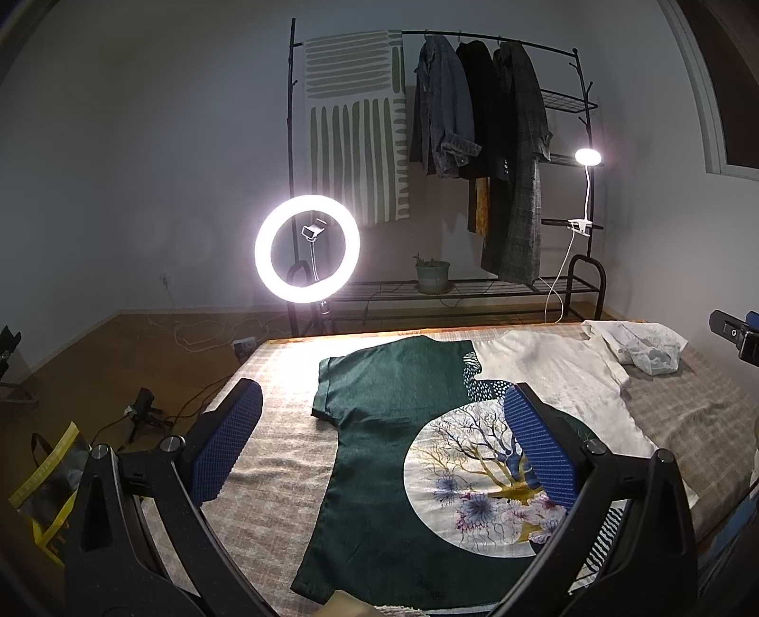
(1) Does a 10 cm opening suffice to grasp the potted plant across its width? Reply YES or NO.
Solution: NO
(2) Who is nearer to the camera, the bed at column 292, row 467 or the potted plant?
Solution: The bed
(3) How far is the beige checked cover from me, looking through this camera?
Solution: ~42.6 cm
